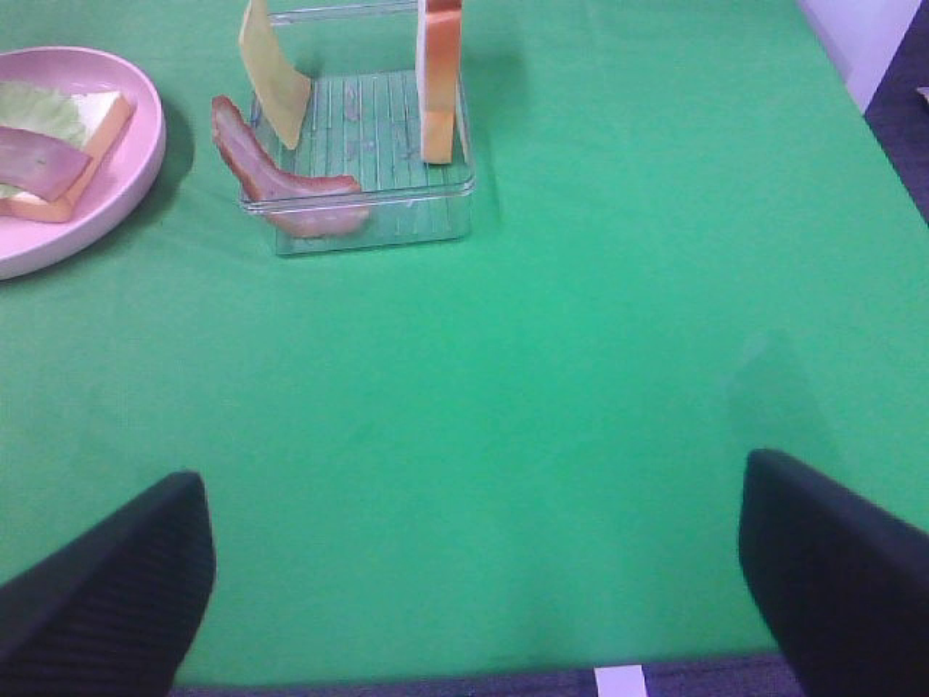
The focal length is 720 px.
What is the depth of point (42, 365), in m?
0.399
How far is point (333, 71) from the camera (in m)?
0.541
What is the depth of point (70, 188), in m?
0.452
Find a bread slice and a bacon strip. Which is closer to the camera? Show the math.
Bread slice: pixel (440, 25), depth ≈ 40.3 cm
Bacon strip: pixel (39, 166), depth ≈ 44.7 cm
Comparison: 40.3 < 44.7
Closer to the camera: bread slice
